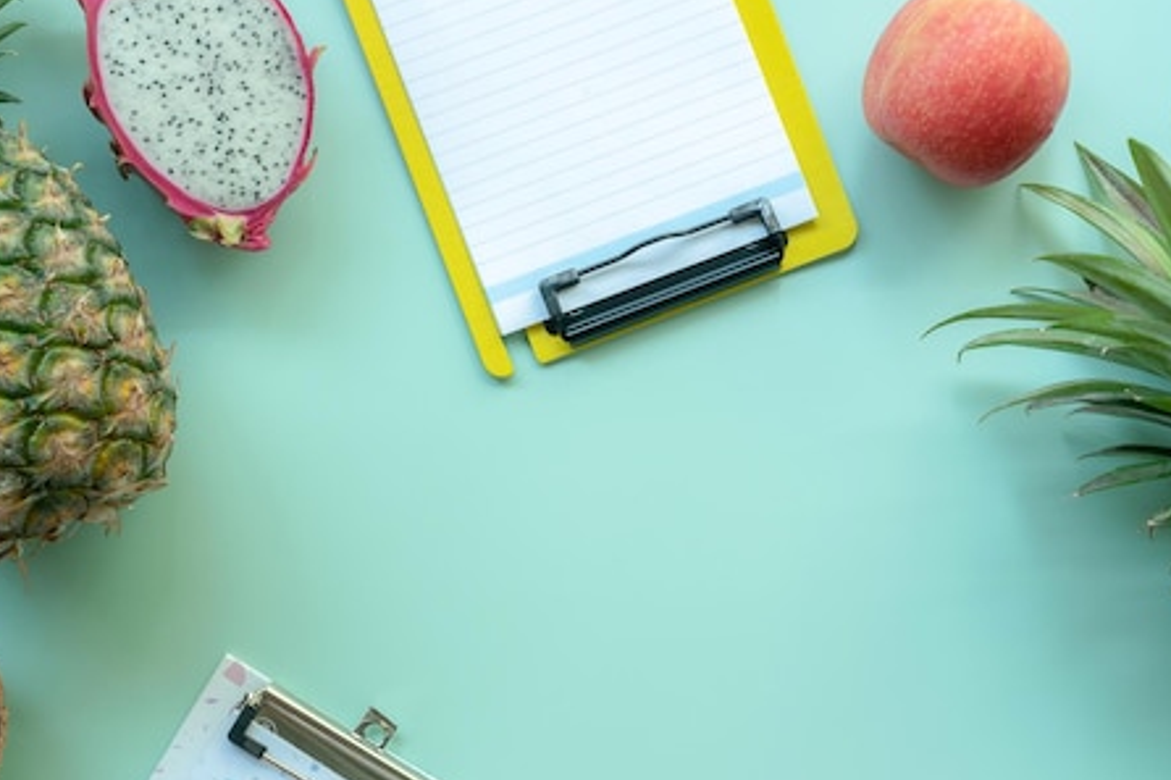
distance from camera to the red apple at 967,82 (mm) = 920
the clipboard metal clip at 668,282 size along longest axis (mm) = 100
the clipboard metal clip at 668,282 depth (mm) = 968
